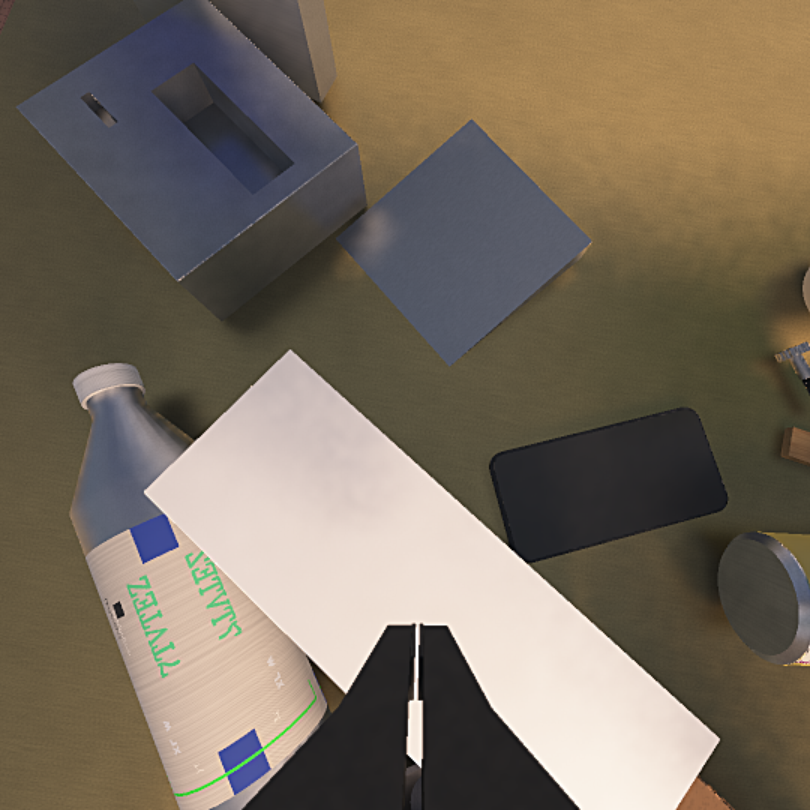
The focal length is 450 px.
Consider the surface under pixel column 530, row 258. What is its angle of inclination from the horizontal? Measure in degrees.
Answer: 10
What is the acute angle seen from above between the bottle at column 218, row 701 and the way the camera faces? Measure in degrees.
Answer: 22
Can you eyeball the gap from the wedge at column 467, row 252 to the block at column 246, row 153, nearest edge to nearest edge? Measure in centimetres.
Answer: 0.5
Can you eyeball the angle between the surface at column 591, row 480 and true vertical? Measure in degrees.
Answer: 90
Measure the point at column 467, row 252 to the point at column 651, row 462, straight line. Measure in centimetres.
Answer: 18.1
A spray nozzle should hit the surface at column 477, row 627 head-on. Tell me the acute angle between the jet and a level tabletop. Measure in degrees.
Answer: 90
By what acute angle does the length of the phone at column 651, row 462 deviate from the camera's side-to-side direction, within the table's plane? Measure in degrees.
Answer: 13
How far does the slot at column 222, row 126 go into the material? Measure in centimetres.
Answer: 2.7
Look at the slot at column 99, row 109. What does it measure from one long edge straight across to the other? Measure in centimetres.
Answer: 0.6
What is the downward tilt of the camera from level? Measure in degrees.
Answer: 79
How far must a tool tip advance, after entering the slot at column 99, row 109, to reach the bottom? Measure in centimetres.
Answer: 1.0
